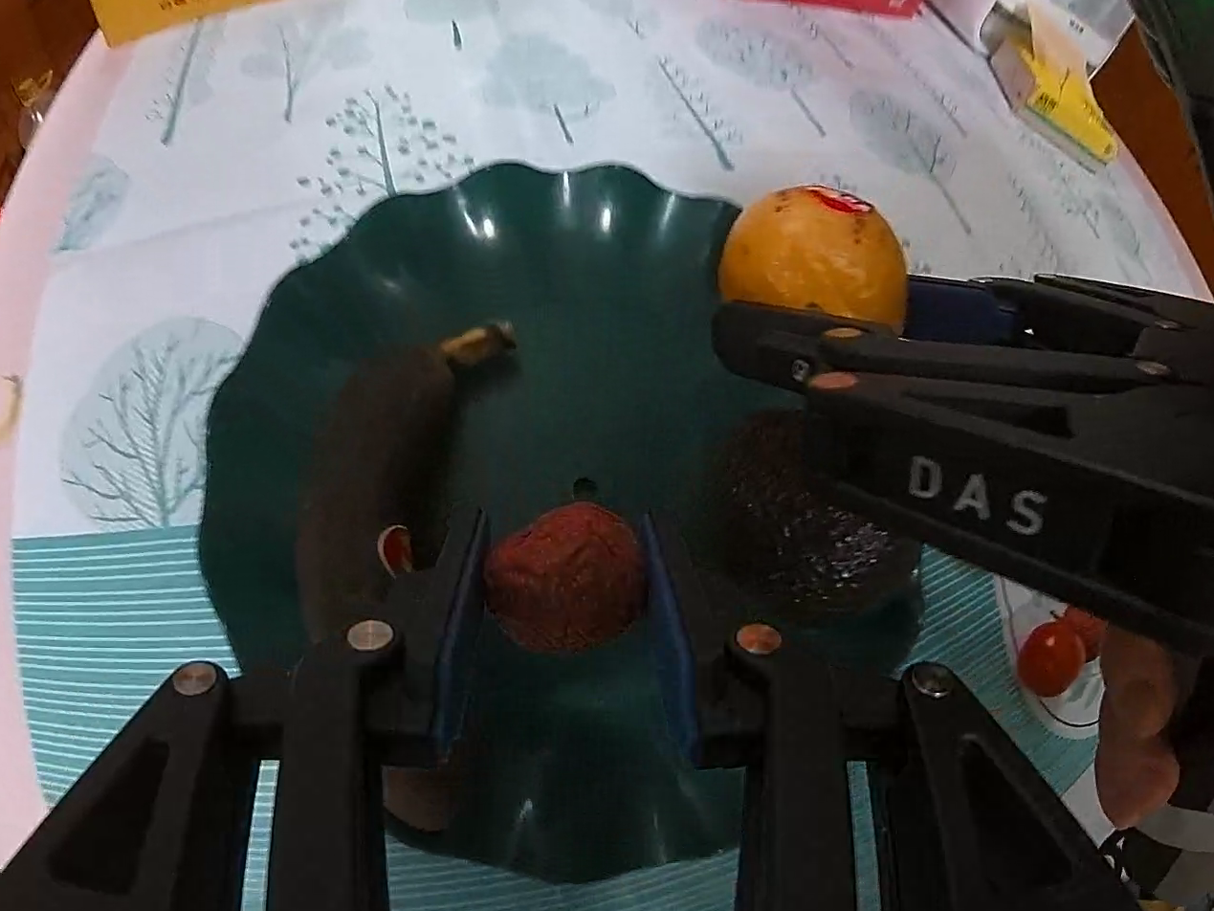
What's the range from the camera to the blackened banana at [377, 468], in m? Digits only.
0.152
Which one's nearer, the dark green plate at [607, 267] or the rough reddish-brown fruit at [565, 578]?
rough reddish-brown fruit
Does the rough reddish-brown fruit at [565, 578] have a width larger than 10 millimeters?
Yes.
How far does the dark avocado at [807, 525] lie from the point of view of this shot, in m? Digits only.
0.142
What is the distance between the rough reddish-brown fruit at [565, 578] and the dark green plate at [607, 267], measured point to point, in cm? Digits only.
14.0
